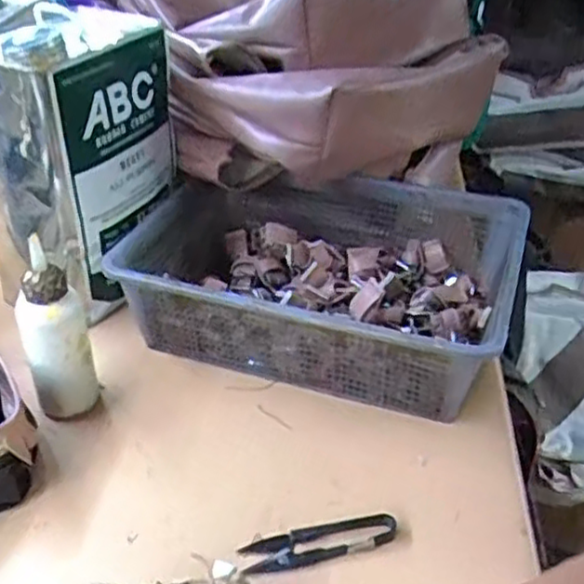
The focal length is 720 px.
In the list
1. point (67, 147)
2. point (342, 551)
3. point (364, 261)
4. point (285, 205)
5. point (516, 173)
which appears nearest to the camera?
point (342, 551)

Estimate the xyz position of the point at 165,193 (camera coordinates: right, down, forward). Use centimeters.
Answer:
(-11.8, -9.2, 66.7)

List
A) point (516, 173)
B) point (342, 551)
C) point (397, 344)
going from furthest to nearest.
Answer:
point (516, 173) → point (397, 344) → point (342, 551)

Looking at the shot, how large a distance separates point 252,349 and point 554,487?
608 millimetres

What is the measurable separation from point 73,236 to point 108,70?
0.14 m

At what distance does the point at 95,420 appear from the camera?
1.751 ft

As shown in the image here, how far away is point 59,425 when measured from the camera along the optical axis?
52.5 centimetres

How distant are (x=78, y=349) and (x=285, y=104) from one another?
25.7 cm

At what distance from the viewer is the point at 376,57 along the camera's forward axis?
100.9 cm

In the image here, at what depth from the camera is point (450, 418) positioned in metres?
0.53

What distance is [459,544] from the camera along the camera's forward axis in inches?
17.87

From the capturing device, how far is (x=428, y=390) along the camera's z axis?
51.9 cm

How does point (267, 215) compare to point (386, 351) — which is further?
point (267, 215)

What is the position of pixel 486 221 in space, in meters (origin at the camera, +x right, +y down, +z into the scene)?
(0.174, -0.063, 0.646)

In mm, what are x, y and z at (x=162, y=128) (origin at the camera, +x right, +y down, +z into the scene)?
(-117, -147, 642)

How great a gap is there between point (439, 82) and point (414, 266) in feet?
0.58

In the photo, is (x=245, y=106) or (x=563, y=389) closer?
(x=245, y=106)

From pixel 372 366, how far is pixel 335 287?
0.267 ft

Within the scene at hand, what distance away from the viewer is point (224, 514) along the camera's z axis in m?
0.47

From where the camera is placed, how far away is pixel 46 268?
18.87 inches

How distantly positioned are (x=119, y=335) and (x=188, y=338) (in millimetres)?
73

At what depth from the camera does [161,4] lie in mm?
693

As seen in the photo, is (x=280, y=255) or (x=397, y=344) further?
(x=280, y=255)
